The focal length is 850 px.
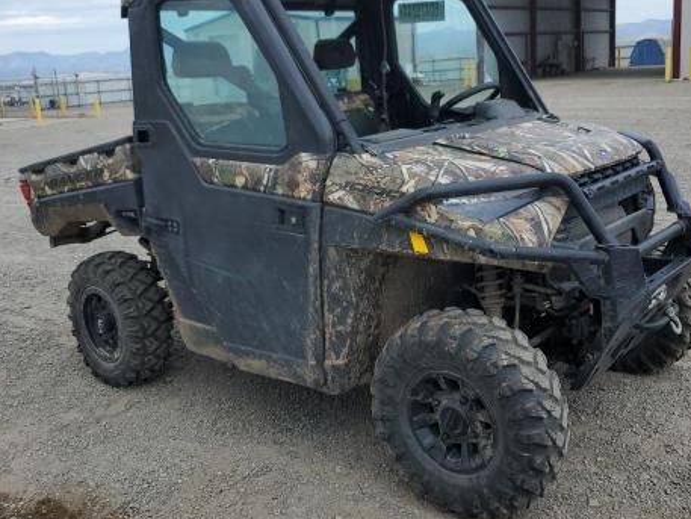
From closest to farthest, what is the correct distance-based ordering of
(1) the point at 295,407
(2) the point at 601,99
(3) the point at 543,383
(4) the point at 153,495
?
(3) the point at 543,383 → (4) the point at 153,495 → (1) the point at 295,407 → (2) the point at 601,99

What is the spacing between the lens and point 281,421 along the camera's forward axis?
4468 mm

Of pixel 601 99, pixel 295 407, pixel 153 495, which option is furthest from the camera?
pixel 601 99

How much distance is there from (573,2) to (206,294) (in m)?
35.8

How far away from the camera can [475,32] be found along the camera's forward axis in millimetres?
4720

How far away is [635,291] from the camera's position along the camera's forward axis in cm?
327

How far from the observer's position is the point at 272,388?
4.87 meters

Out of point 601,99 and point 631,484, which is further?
point 601,99

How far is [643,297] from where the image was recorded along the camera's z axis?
3.31 metres

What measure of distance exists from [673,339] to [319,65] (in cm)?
234

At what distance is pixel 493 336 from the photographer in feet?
10.7

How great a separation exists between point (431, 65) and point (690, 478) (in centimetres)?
252

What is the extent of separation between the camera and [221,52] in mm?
3900

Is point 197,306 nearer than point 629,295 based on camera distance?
No

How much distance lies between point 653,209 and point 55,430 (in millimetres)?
3353

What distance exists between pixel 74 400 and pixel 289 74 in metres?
2.53

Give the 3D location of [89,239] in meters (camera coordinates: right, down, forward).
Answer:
(-1.67, -0.13, 5.61)

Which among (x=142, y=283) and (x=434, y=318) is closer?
(x=434, y=318)

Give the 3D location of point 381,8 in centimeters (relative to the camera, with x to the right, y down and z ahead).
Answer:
(20, -138, 463)

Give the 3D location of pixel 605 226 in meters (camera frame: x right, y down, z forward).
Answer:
(1.09, -0.14, 3.52)

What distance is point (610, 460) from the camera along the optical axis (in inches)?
150

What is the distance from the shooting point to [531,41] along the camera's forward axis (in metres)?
33.6

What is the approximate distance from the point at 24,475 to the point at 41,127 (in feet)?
80.0
